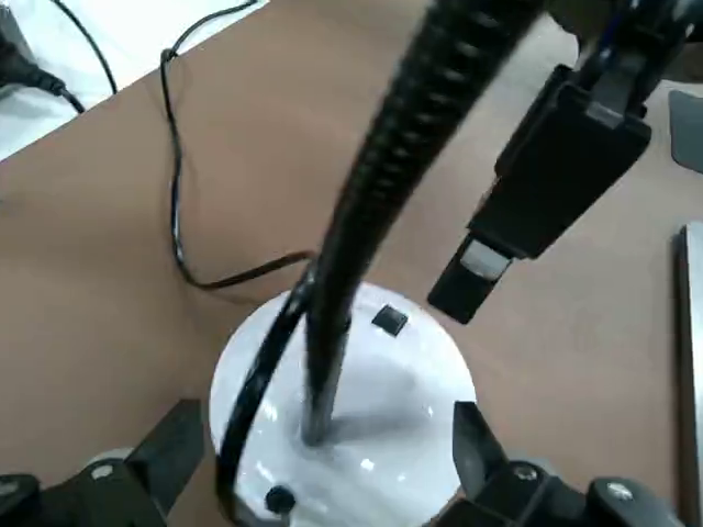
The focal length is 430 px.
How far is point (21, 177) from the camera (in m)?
0.291
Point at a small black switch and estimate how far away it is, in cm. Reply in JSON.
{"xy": [389, 318], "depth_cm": 25.4}
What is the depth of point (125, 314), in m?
0.242
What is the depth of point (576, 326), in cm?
28.1
